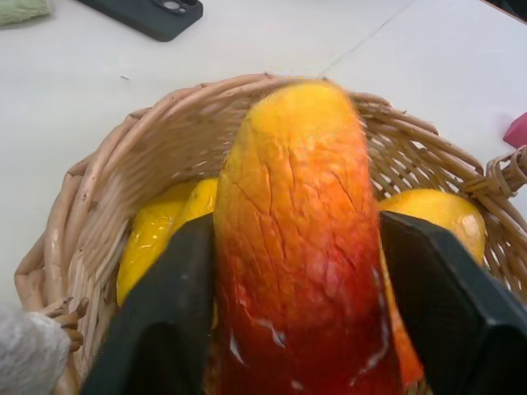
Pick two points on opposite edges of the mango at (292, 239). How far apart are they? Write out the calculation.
Physical span ≈ 4.1 cm
Opposite edges: (216, 242), (379, 237)
Apparent span = √((379 − 216)² + (242 − 237)²) = 163 px
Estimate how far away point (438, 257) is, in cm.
6.9
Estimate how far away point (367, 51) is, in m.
0.380
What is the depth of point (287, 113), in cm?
8.2
